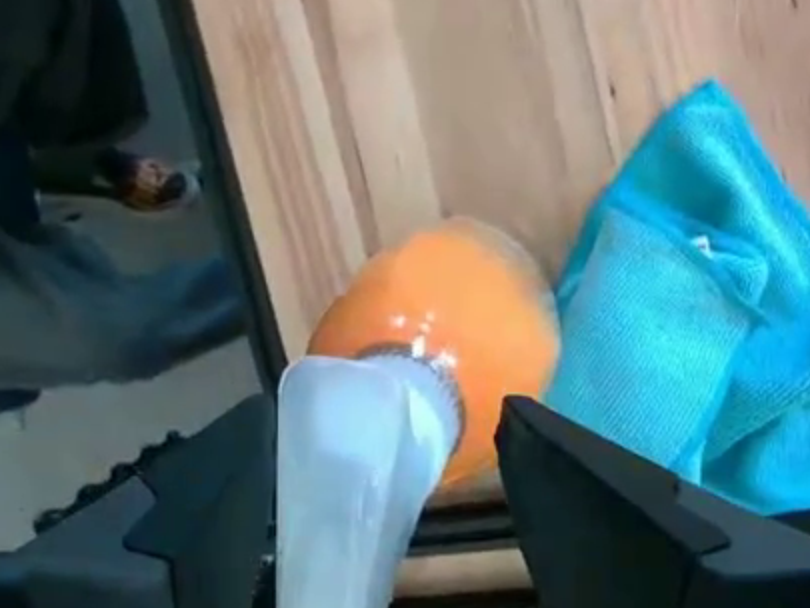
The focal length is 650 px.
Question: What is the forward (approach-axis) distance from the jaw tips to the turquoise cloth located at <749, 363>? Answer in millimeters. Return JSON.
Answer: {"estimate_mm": 161}

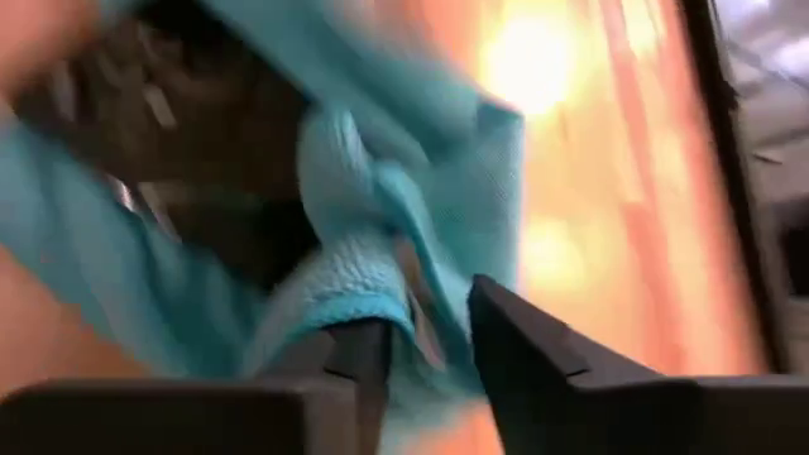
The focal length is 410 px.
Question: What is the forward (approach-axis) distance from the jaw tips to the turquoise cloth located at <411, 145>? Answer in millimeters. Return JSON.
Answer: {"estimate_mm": 60}

